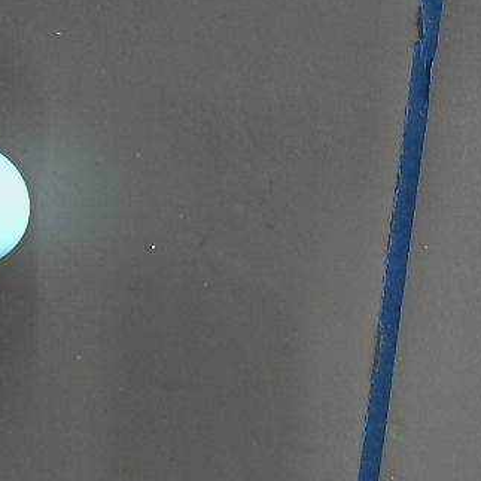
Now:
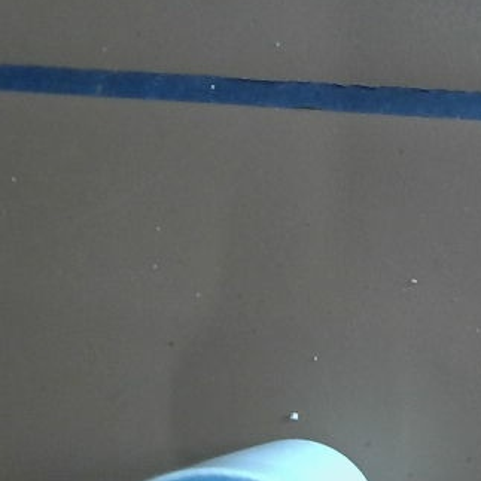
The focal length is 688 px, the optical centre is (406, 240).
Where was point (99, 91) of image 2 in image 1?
out of view
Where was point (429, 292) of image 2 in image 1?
[69, 42]
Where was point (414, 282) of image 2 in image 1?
[59, 34]
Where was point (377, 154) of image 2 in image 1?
out of view
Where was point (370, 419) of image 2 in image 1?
[26, 132]
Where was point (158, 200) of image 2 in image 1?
out of view
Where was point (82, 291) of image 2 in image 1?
out of view
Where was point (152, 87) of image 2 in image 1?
out of view
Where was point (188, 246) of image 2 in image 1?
out of view
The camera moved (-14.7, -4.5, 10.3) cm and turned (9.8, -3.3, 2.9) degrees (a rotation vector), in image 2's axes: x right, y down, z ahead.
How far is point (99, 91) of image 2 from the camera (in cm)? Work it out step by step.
Same point in image 1: out of view, so can't triangulate
Depth ≈ 24.5 cm
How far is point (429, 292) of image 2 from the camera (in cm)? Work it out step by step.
Same point in image 1: (69, 42)
Lens distortion: small
Without the rotation = (69, 42) rotated by (-9.8, 3.3, -2.9) degrees = (120, 183)
Shift in x = 120 − 429 = -309 px
Pixels from centre = 120 − 406 = -286 px
Depth = (focal length × move right − pixels from centre × move ahead) / shift = (688 × (-14.7) − (-286) × 10.3) / (-309) = (-10113.6 − (-2945.8)) / (-309) = -7167.8 / (-309) = 23.2 cm
